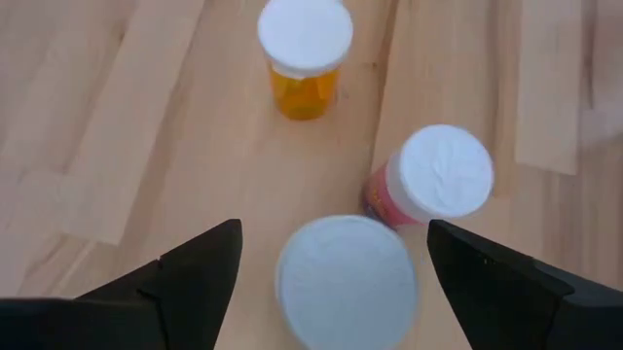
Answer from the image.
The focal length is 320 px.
Q: Along the tool's up/down axis, how far is the orange bottle at (304, 58) from the gripper's pointing line? In centimeters, please. Just the number. Count down as positive.
A: -5.6
Q: Using the camera on the wrist, should the hand be nudged up or down to point right at the pink bottle at (427, 183)?
A: up
Q: Which side of the fingers is the pink bottle at (427, 183) on, and how far over? In centimeters, please. Just the number. Count left as positive.
A: -3.5
Q: Is the fingertip distance to the white-capped bottle at (346, 280) shorter than 0.9 cm? (Y/N)
A: N
Q: Does the orange bottle at (304, 58) lie left or right of the jaws?
A: left
Q: What's the depth of the orange bottle at (304, 58) in this frame? In centimeters, please. Just the number.
A: 14.6
